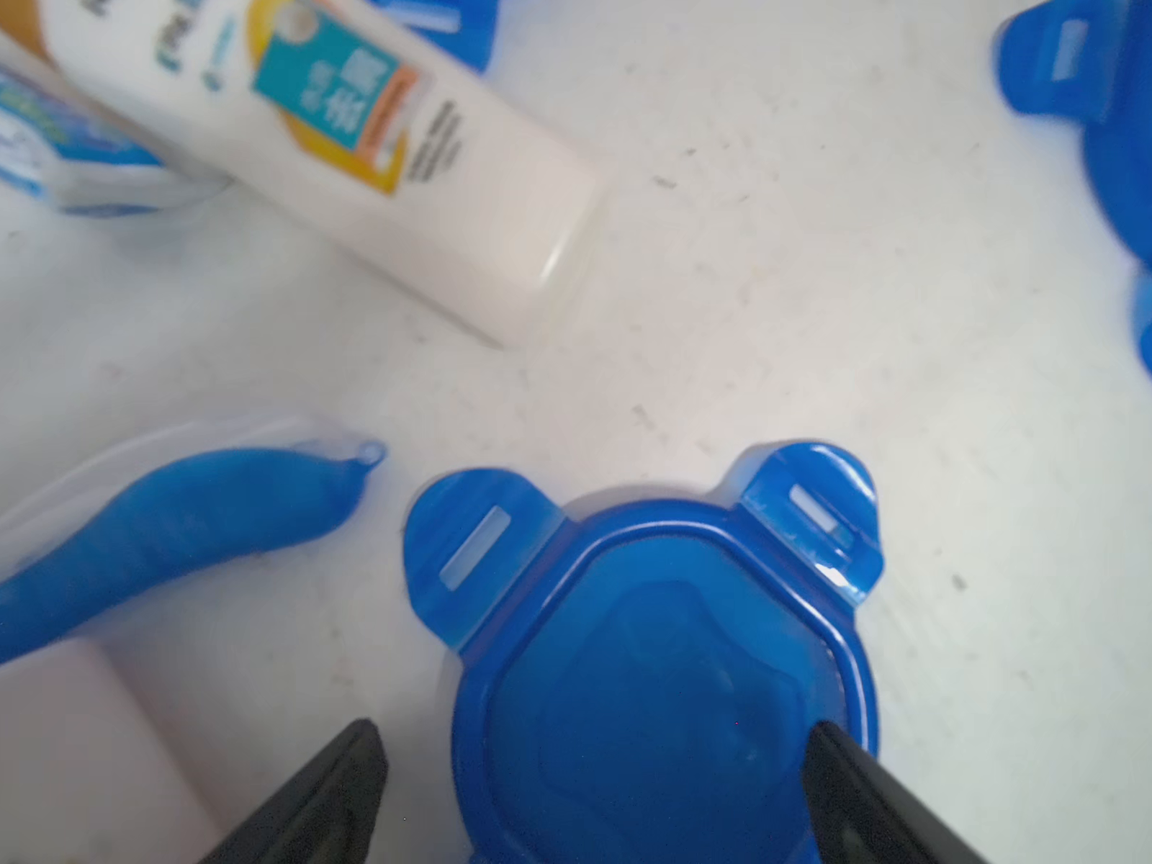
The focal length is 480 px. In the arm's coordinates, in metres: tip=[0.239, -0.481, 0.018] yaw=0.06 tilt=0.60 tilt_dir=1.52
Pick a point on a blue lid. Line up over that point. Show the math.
Blue lid: pixel (649, 631)
Going straight down, the gripper lands at: (565, 734)
Offset right in the picture ≈ 0.017 m
Offset up in the picture ≈ 0.019 m
Picture right, in the arm's axes = (cos(yaw), sin(yaw)) = (cos(0.06), sin(0.06)) = (0.998, 0.060)
Picture up, in the arm's axes = (-sin(yaw), cos(yaw)) = (-0.060, 0.998)
Move = offset right * picture right + offset up * picture up = 0.017 * (0.998, 0.060) + 0.019 * (-0.060, 0.998) = (0.016, 0.020) m
New position = tip + move = (0.239, -0.481) + (0.016, 0.020) = (0.255, -0.461) m
Length of the move = sqrt(0.016^2 + 0.020^2) = 0.026 m
Lined up to begin with (within 0.02 m)? 0.026 >= 0.02, so no
